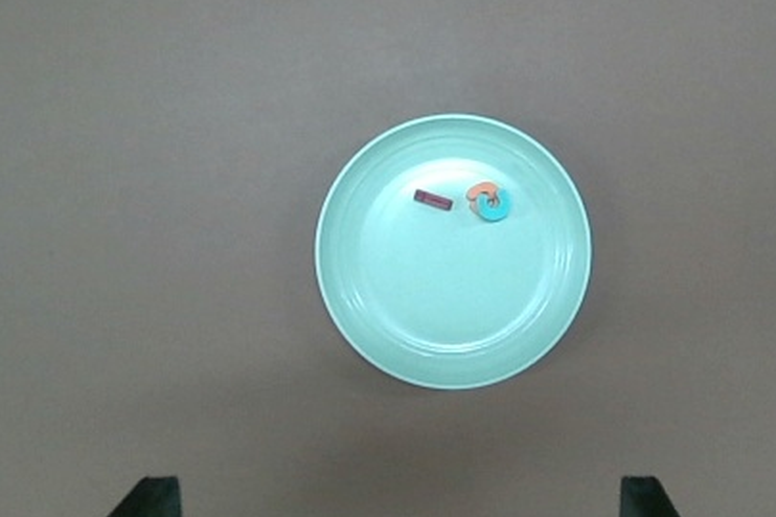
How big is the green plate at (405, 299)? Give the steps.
Real size ≈ 19.9 cm
Edges: (453, 113), (453, 389)
Size in the image = 389 - 113 = 276 px
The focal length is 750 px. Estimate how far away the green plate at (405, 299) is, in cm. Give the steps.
Distance = focal length × real size / size in the image = 750 × 19.9 / 276 = 54.1 cm
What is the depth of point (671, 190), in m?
0.569
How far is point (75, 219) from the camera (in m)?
0.537
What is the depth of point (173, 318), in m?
0.544
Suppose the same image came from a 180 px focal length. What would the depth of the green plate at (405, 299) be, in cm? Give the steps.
Distance = focal length × real size / size in the image = 180 × 19.9 / 276 = 13.0 cm
